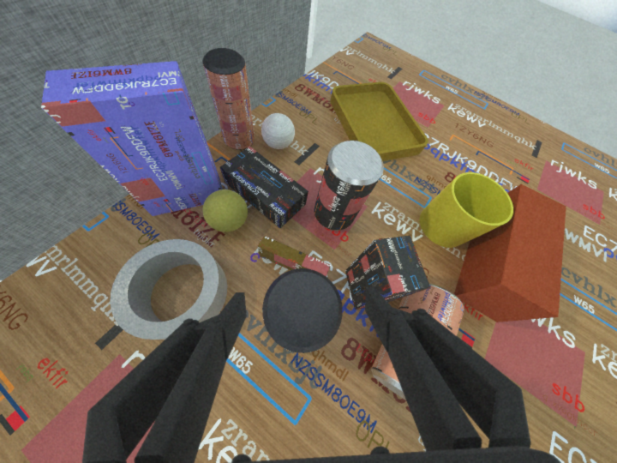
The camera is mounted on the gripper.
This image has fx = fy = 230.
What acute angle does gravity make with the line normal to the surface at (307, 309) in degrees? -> approximately 0 degrees
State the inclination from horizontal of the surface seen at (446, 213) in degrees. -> approximately 88 degrees
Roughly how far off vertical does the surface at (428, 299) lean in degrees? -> approximately 55 degrees
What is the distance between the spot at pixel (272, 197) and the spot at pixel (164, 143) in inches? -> approximately 5 inches
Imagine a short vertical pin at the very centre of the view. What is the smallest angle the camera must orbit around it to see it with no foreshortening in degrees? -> approximately 64 degrees
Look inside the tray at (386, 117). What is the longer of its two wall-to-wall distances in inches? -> approximately 7 inches
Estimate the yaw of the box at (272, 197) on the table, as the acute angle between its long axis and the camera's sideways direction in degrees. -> approximately 40 degrees
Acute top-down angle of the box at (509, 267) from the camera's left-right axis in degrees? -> approximately 58 degrees
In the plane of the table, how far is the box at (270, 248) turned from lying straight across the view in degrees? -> approximately 23 degrees
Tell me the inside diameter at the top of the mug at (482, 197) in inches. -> approximately 3 inches
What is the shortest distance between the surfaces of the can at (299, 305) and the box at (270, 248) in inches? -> approximately 1 inch
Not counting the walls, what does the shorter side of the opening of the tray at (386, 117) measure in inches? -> approximately 5 inches
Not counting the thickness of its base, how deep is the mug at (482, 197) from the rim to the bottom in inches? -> approximately 3 inches
